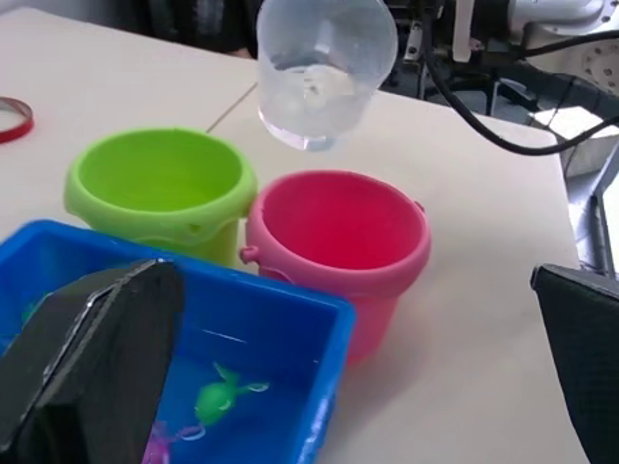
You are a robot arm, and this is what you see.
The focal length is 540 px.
Seen from the camera, the surface at (x=37, y=358) lies at a depth of 0.063 m.
The distance from the camera to the surface at (x=394, y=244) comes out to 0.323 m.
The surface at (x=179, y=433) has a depth from the camera of 0.260 m.
Of the surface at (x=430, y=329) and the surface at (x=526, y=219), the lower depth value goes to the surface at (x=430, y=329).
